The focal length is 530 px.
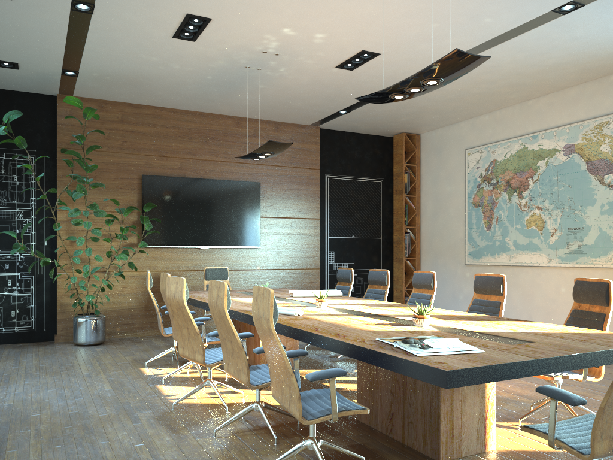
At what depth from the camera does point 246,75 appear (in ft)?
23.4

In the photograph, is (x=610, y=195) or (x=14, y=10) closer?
(x=14, y=10)

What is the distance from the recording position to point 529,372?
258 cm

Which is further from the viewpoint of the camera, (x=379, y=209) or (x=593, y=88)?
(x=379, y=209)

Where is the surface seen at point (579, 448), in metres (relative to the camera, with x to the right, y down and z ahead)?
(1.27, 0.90, 2.47)

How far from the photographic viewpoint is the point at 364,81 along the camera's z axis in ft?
24.2

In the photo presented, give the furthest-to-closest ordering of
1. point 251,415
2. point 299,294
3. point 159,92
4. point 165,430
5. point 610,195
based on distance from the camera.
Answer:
point 159,92 > point 610,195 > point 299,294 > point 251,415 > point 165,430

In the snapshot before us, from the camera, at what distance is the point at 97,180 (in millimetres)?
8198

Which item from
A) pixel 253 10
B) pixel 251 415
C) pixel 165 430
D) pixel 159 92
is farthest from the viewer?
pixel 159 92

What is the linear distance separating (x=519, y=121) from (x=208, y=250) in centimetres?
548

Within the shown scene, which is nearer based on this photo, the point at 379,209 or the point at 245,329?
the point at 245,329

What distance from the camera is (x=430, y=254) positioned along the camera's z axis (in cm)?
1035

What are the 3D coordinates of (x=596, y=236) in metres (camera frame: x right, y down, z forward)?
(3.97, -0.24, 7.26)

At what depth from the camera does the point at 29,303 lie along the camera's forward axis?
786 centimetres

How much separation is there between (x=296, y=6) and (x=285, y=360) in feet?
12.3

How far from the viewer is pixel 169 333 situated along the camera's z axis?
19.9 ft

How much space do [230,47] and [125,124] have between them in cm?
299

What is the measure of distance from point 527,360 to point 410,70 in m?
5.25

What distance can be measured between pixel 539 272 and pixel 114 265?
6569 millimetres

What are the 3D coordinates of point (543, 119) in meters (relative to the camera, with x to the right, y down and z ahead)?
(3.59, -2.04, 8.03)

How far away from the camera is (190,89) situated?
25.4 feet

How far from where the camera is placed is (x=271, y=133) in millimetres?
9526

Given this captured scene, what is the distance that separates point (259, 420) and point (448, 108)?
6481 mm
